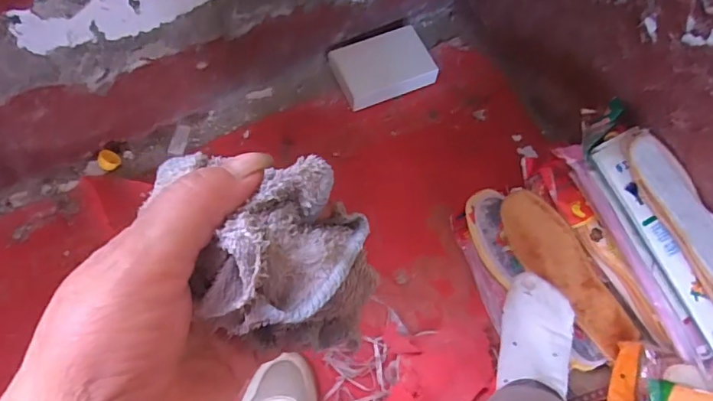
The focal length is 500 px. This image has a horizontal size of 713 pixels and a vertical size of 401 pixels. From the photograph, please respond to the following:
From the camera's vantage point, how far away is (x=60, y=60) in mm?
599

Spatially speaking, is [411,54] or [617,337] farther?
[411,54]

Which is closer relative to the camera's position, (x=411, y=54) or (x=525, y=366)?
(x=525, y=366)

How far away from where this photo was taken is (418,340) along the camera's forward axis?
62.5 cm

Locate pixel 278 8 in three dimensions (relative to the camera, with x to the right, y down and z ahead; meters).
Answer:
(-0.111, -0.271, 0.709)

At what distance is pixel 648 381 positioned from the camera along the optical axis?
1.964ft

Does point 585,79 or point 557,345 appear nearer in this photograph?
point 557,345

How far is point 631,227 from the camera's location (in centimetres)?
59.6

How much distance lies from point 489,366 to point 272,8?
561 millimetres

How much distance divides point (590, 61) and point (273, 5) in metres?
0.45

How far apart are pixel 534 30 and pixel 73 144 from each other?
69.9cm

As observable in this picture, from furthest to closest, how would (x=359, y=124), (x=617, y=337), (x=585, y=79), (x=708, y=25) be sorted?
(x=359, y=124), (x=585, y=79), (x=617, y=337), (x=708, y=25)

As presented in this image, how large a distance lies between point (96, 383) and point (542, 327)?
53.3 centimetres

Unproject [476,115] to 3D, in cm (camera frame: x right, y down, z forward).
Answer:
(20.0, -14.2, 83.6)

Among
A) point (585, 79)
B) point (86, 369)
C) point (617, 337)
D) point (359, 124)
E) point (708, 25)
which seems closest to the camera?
point (86, 369)

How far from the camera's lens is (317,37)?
2.640 feet

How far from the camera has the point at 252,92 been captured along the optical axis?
2.684 feet

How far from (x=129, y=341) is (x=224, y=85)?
0.69m

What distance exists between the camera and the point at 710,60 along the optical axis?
53.5 cm

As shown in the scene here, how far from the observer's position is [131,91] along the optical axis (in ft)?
2.26

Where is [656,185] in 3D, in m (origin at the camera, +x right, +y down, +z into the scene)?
(0.345, -0.017, 0.577)

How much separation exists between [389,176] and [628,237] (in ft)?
1.13

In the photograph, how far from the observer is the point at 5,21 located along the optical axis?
52.2 centimetres
